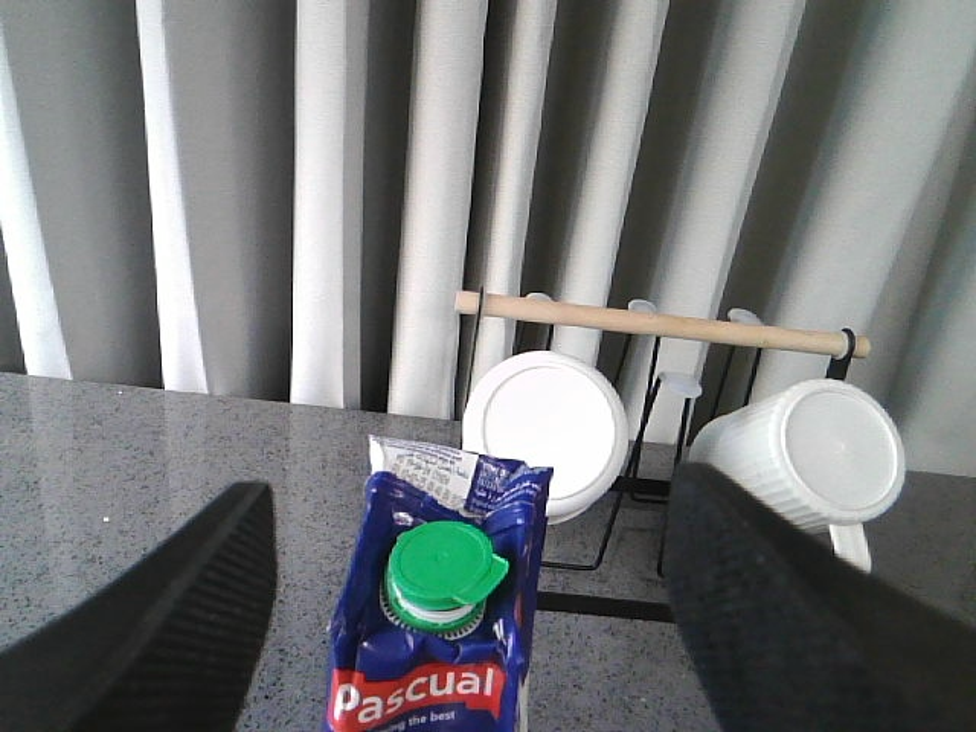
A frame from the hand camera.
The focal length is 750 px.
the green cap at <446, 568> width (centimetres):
3.4
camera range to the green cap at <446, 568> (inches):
8.6
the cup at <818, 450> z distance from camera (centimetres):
38.8
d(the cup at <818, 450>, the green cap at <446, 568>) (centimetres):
24.9
